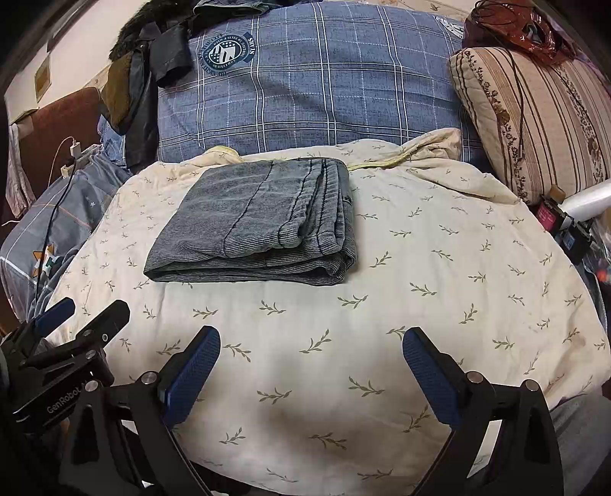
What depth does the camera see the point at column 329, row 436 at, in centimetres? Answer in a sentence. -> The depth is 13.3 centimetres.
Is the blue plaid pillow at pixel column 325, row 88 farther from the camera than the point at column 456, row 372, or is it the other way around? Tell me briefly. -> the blue plaid pillow at pixel column 325, row 88
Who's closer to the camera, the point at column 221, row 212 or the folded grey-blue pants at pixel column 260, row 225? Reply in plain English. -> The folded grey-blue pants at pixel column 260, row 225, I think.
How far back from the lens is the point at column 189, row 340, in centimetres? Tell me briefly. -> About 19.1 centimetres from the camera.
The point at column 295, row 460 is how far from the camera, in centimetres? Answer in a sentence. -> Its depth is about 12.1 centimetres.
